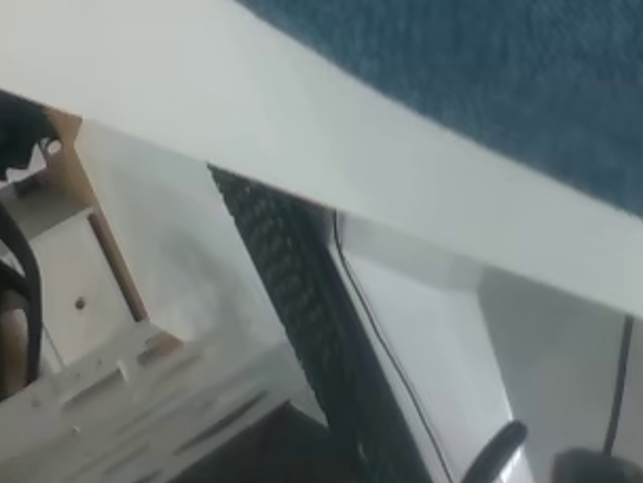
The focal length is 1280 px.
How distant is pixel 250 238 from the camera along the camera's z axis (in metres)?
1.286

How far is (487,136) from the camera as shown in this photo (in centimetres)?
17.6

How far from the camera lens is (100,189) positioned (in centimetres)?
168.0

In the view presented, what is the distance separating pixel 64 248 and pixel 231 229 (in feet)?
10.363

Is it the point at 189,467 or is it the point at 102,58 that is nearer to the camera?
the point at 102,58

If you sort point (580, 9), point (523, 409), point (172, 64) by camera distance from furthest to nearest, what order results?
point (523, 409)
point (172, 64)
point (580, 9)

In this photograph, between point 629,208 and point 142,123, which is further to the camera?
point 142,123

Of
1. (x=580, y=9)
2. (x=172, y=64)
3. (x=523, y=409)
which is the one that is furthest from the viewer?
(x=523, y=409)

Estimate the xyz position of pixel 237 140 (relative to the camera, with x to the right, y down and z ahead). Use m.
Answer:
(-0.017, -0.021, 0.266)

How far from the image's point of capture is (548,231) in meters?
0.192

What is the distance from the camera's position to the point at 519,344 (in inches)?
42.95

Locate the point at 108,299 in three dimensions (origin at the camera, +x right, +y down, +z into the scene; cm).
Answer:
(-74.5, 20.4, 456.9)

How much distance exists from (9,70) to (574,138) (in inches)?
9.53

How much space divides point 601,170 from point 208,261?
1334 millimetres

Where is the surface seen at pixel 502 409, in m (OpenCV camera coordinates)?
(0.155, 0.145, 1.106)

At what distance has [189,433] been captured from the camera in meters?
1.419

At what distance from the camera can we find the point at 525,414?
3.637 ft

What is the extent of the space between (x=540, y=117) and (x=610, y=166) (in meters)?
0.012

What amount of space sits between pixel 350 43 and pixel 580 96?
0.039 m

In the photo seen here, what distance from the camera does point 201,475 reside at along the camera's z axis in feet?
4.564

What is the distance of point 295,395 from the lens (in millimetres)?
1446
